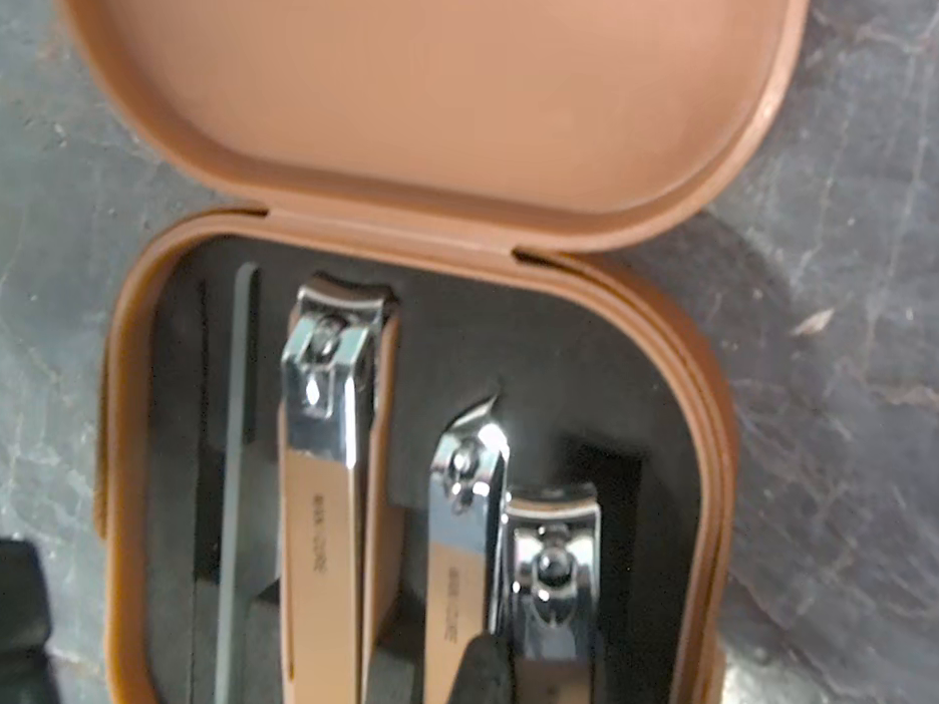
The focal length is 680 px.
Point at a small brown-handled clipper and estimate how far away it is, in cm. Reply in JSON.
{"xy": [340, 531], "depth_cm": 10.9}
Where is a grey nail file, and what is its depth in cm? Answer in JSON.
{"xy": [240, 426], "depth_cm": 11.7}
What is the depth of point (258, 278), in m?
0.111
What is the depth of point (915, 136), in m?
0.094
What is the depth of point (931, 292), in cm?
9.5
